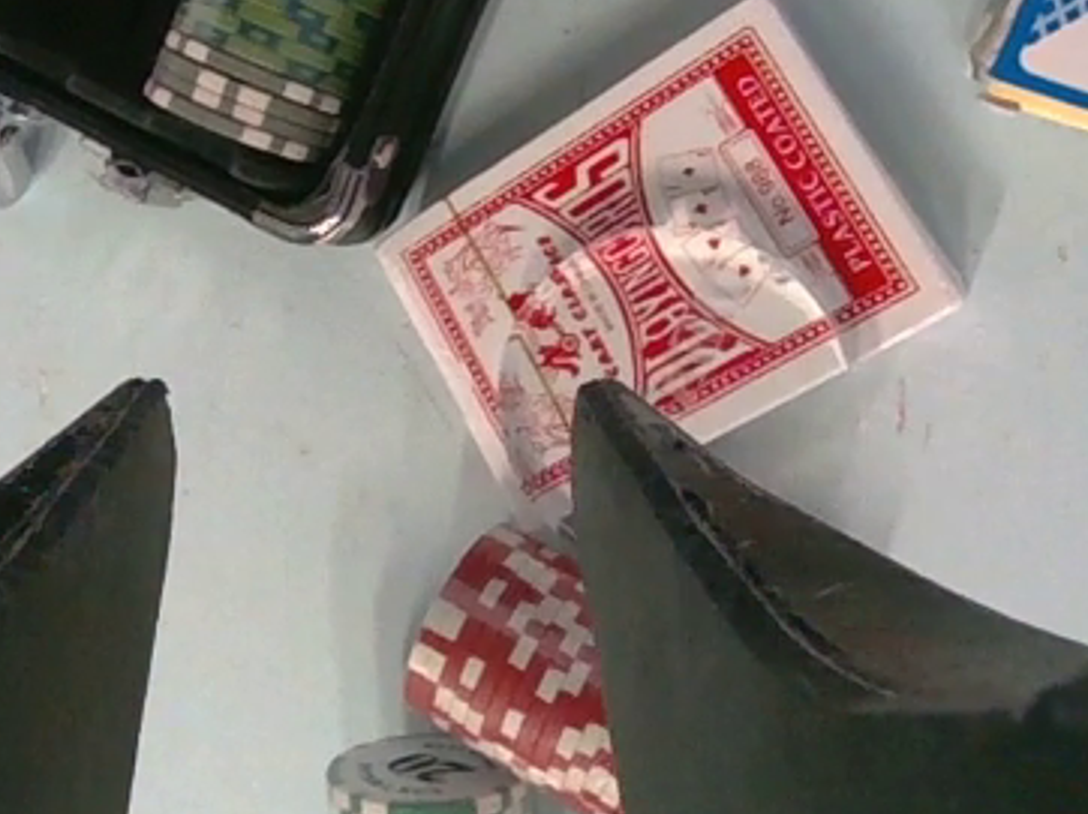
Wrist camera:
| gripper opening for the red deck (centimetres) | 8.9 |
